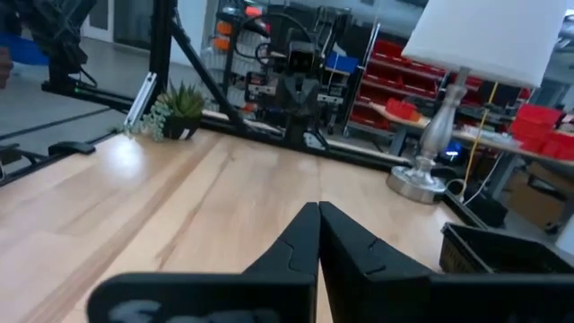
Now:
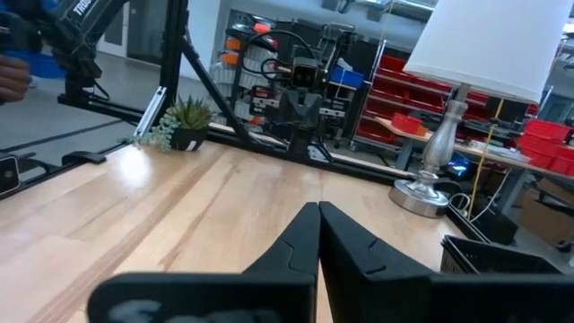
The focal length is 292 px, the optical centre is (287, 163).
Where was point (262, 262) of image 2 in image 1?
on the gripper
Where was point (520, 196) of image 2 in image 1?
[510, 180]
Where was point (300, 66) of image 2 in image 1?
[297, 51]
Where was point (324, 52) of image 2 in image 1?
[320, 36]
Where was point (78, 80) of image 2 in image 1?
[63, 66]
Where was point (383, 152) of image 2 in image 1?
[377, 138]
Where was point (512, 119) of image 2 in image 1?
[504, 104]
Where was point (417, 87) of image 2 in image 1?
[410, 72]
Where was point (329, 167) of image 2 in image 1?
[326, 154]
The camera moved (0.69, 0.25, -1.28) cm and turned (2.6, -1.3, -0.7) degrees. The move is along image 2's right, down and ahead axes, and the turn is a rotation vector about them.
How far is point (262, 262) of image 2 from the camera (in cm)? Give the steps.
Same point in image 1: it moves with the camera, so can't triangulate
Depth by eye ≈ 6.3 cm
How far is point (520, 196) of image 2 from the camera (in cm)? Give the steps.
Same point in image 1: (510, 180)
Lens distortion: small
Corrected for the turn = (510, 180) rotated by (-2.6, 1.3, 0.7) degrees = (521, 197)
Parallax in x = 521 - 520 = 1 px, too small to triangulate
Depth by eye ≈ 308.6 cm
